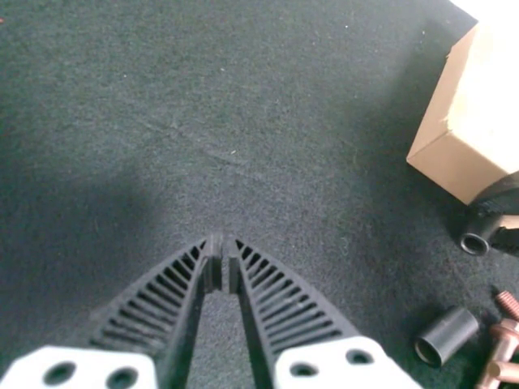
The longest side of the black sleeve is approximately 3.8 centimetres.
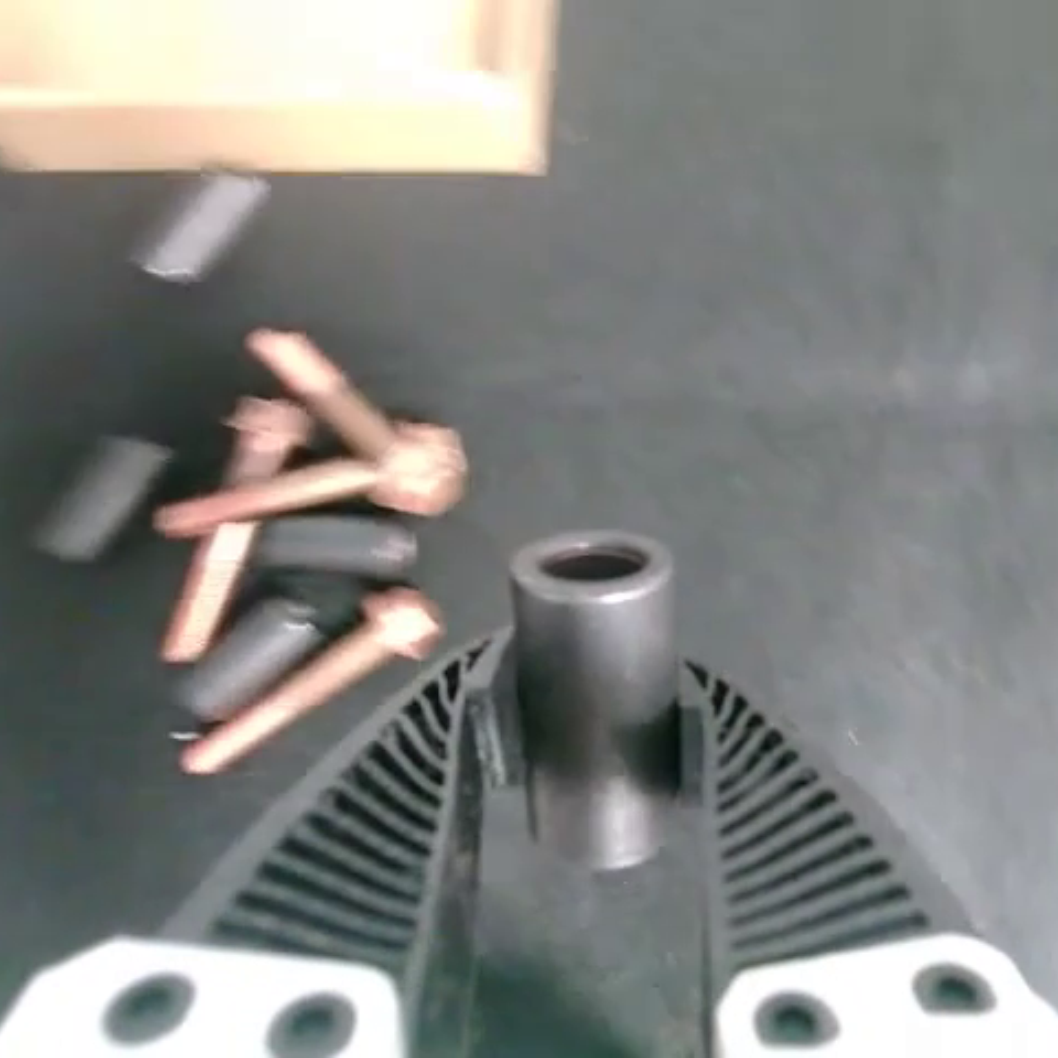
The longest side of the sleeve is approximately 4.5 centimetres.
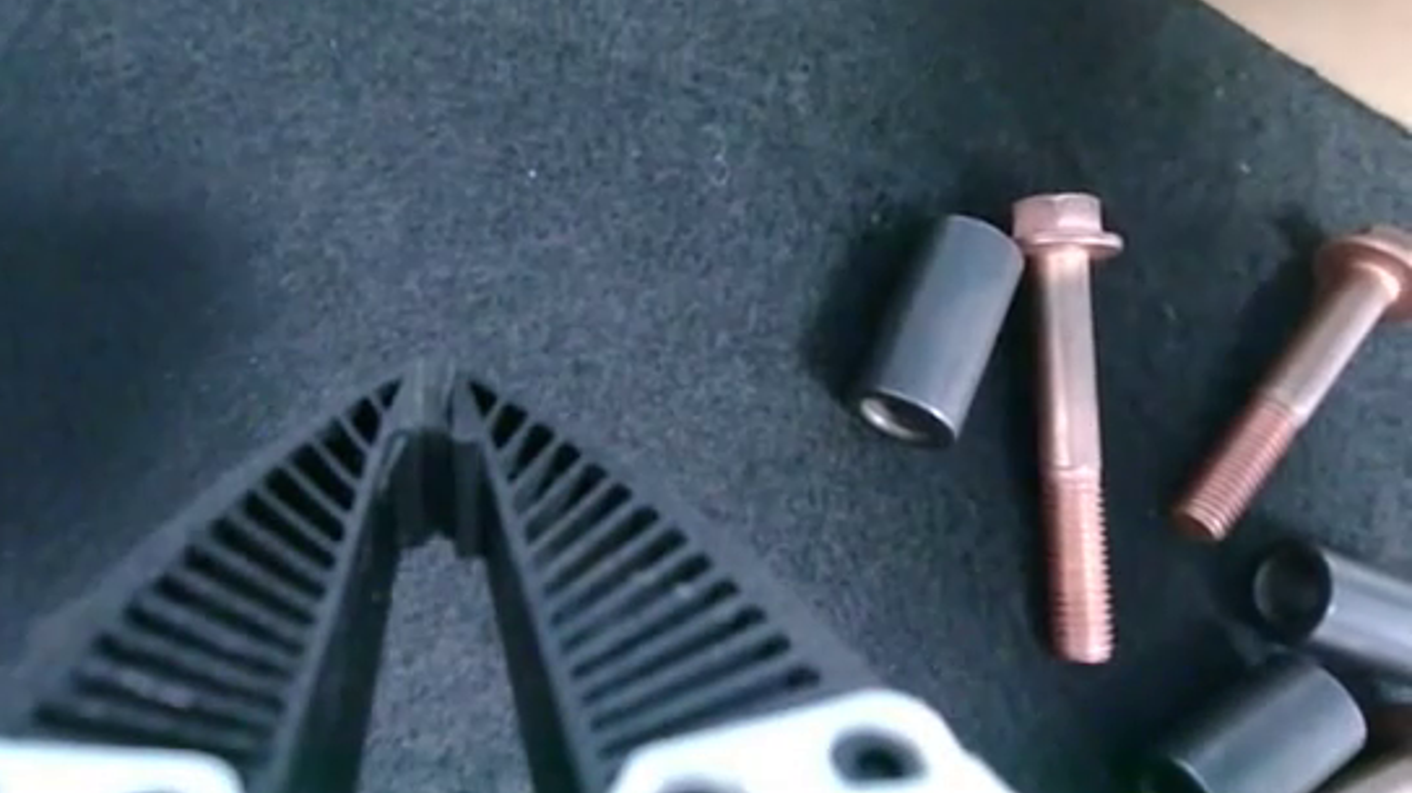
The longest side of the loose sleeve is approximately 3.7 centimetres.
